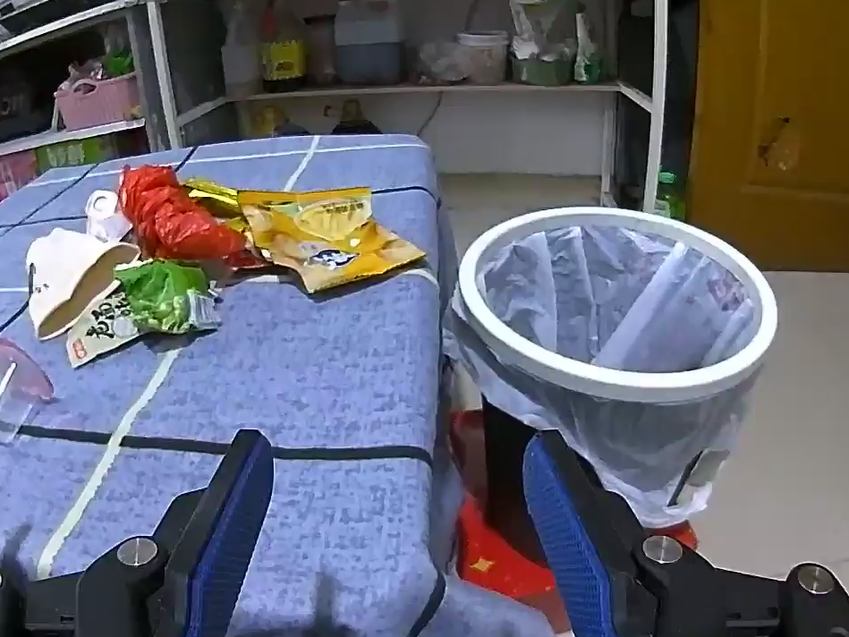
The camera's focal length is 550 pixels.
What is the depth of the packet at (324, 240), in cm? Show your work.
True span ≈ 10.4 cm
Endpoints: (252, 242), (403, 238)
Span in the image = √((403 − 252)² + (242 − 238)²) = 151 px
Distance from the camera = focal length × true span ÷ span in the image = 550 × 10.4 ÷ 151 = 37.9 cm
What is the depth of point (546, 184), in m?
1.477
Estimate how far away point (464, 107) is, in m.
1.397
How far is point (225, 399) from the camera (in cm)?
26.1
